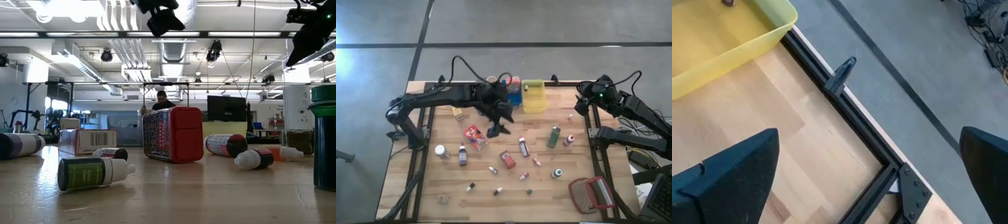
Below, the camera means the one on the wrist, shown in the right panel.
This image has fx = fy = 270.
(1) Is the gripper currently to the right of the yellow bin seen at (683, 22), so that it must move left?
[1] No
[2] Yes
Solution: [2] Yes
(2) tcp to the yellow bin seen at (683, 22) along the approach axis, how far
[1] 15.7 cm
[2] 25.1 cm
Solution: [2] 25.1 cm
